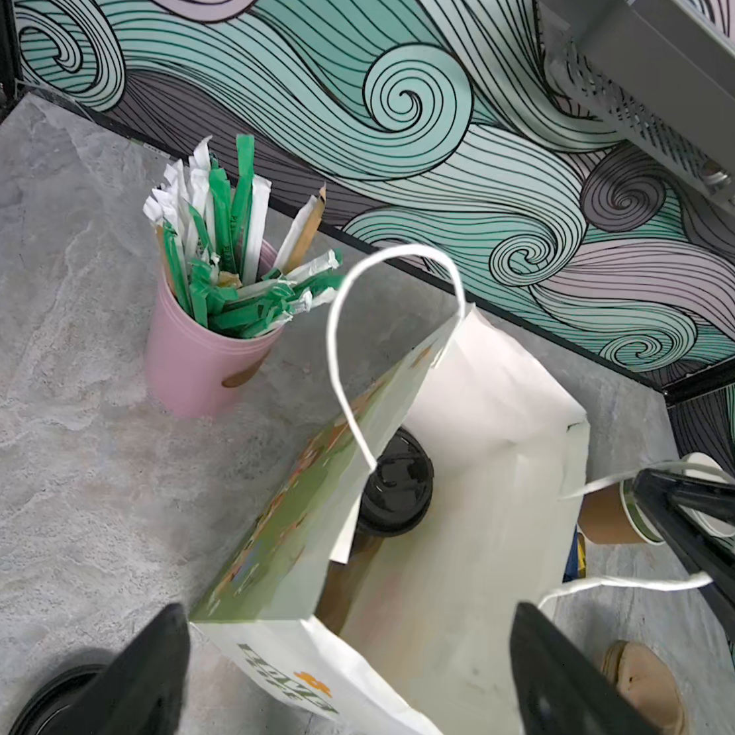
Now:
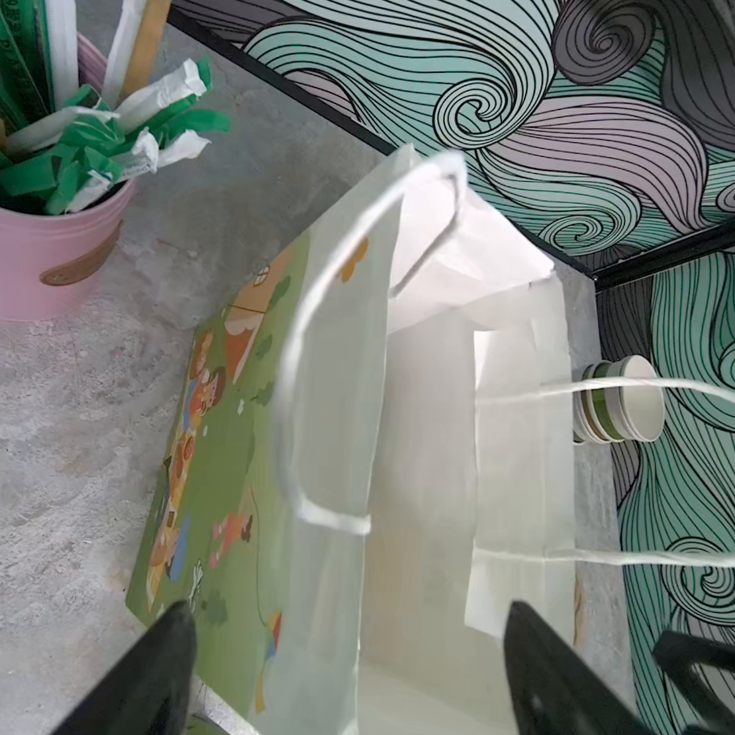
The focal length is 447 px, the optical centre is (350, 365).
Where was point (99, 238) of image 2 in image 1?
[261, 355]
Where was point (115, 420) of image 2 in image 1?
[248, 491]
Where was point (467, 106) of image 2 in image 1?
[517, 254]
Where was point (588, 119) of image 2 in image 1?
[624, 256]
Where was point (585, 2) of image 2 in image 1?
[602, 178]
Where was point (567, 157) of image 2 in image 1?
[612, 287]
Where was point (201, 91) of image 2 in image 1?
[336, 265]
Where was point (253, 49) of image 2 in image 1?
[349, 229]
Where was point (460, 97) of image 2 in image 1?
[510, 248]
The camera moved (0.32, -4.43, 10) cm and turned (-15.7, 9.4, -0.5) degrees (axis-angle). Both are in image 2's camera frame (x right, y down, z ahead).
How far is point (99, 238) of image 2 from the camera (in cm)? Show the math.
Match in image 1: (261, 355)
Lens distortion: small, but non-square pixels can throw off triangulation
Estimated depth ≈ 24.7 cm
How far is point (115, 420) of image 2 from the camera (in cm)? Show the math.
Match in image 1: (248, 491)
Lens distortion: small, but non-square pixels can throw off triangulation
Estimated depth ≈ 33.9 cm
